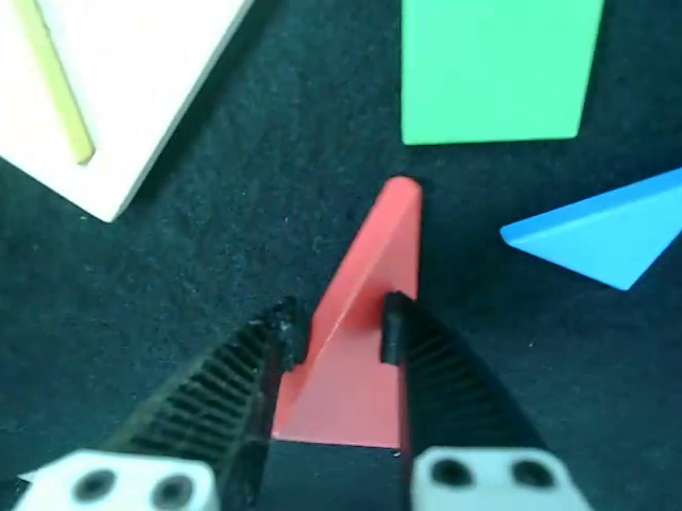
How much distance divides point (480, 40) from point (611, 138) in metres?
0.041

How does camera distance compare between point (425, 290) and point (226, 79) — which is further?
point (425, 290)

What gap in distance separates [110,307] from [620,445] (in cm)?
16.5

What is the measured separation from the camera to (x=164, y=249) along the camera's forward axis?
128 mm

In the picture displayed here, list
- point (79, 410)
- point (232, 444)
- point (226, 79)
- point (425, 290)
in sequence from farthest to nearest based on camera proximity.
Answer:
point (79, 410) → point (425, 290) → point (226, 79) → point (232, 444)

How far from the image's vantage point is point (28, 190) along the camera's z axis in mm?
121

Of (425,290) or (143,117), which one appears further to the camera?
(425,290)

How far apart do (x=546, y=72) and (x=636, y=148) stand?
33 millimetres

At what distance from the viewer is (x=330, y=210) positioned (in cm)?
11.9

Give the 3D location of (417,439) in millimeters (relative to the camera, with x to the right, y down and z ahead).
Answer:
(14, 33, 84)

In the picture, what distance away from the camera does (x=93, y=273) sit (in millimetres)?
133

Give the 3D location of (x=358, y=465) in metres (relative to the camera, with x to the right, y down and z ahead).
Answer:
(0.008, 0.076, 0.170)

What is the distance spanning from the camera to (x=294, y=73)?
0.338 feet

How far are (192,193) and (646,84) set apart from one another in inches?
4.07

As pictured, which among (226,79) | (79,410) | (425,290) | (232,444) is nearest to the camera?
(232,444)

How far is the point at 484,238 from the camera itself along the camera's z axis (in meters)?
0.121

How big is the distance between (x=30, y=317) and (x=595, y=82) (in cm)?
15.9

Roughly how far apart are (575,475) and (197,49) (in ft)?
0.577

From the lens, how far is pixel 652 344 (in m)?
0.136

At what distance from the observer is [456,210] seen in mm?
118

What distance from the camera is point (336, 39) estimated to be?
0.099 meters

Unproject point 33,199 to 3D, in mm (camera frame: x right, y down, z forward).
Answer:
(-76, -12, 122)

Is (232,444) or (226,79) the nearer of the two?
(232,444)
